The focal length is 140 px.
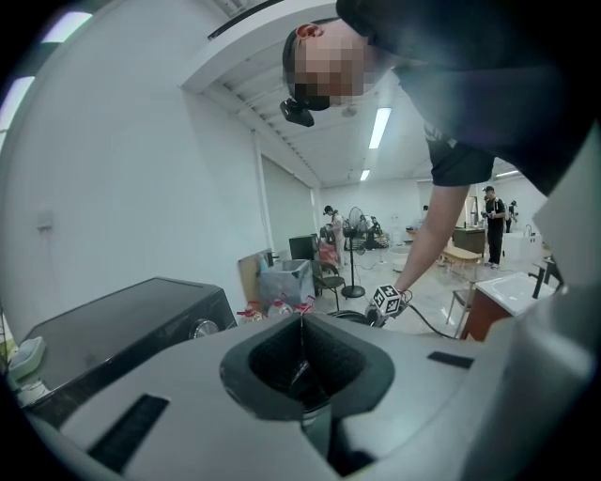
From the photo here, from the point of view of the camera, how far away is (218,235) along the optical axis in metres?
1.207

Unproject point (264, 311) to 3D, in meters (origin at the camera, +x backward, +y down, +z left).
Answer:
(-1.601, 0.874, 0.433)

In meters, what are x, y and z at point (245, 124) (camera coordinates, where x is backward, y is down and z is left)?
(-1.611, -1.678, 0.776)

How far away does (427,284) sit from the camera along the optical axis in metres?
2.011

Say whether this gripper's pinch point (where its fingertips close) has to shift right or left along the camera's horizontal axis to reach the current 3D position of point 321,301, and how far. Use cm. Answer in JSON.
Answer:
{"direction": "right", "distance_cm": 37.4}

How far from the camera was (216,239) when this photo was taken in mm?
1183

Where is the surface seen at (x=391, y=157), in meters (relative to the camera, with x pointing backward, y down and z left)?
(-3.410, -2.501, -2.744)

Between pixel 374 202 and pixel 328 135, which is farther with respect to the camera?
pixel 374 202

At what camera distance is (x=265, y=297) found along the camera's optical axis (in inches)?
62.27

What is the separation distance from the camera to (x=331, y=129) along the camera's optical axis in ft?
7.337

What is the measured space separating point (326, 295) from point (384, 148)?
3852mm

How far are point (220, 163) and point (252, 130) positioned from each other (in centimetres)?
103.7

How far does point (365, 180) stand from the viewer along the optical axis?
5179 mm

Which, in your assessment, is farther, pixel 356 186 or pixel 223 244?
pixel 356 186

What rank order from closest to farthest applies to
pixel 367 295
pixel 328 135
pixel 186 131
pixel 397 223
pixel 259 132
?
1. pixel 186 131
2. pixel 259 132
3. pixel 367 295
4. pixel 328 135
5. pixel 397 223

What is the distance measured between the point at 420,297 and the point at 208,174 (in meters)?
3.221

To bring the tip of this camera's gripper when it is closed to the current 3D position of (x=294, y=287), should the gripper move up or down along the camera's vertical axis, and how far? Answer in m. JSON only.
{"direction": "down", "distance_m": 0.432}

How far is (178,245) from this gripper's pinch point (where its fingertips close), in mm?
1153

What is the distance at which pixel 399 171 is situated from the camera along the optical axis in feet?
14.713

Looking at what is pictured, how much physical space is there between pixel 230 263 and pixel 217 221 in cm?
43.2

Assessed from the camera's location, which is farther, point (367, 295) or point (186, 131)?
point (367, 295)

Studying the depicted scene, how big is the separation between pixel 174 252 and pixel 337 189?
5733 mm

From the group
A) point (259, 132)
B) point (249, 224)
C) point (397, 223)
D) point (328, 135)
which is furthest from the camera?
point (397, 223)

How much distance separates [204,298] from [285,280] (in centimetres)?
121.7

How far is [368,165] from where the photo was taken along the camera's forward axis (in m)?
4.156

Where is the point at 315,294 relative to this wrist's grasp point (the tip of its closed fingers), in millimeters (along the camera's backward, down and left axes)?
(-2420, 959, -302)

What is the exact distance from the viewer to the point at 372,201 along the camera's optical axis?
202.96 inches
